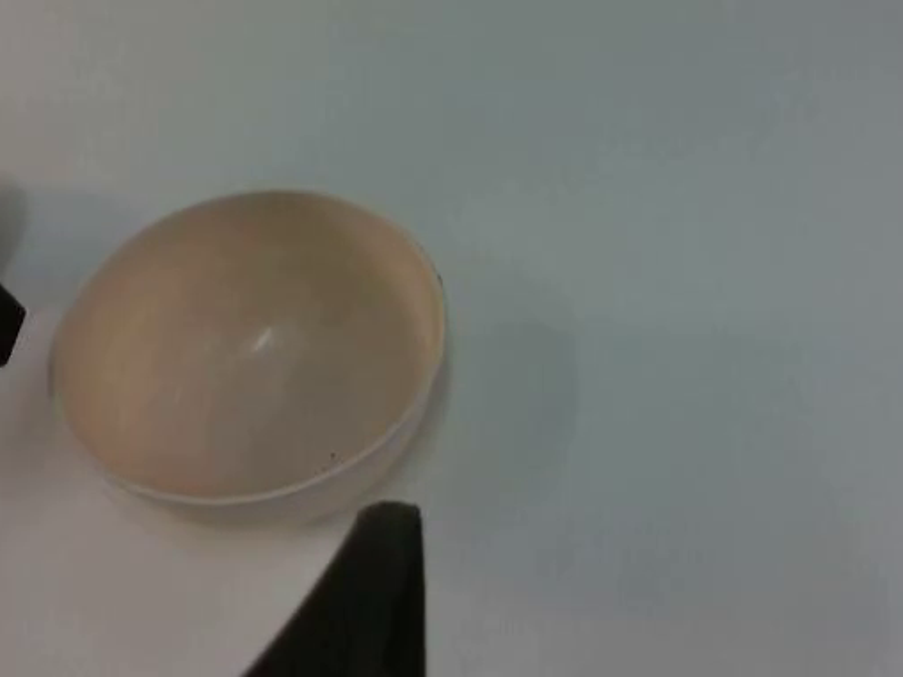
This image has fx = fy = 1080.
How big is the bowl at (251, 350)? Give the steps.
Actual size ~ 14.6 cm
Edge pixels: (52, 349), (445, 357)
Size in the image = sqrt((445 - 52)**2 + (357 - 349)**2) = 393 px
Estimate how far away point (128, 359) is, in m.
0.435
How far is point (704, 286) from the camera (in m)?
0.492
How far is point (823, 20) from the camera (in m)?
0.615
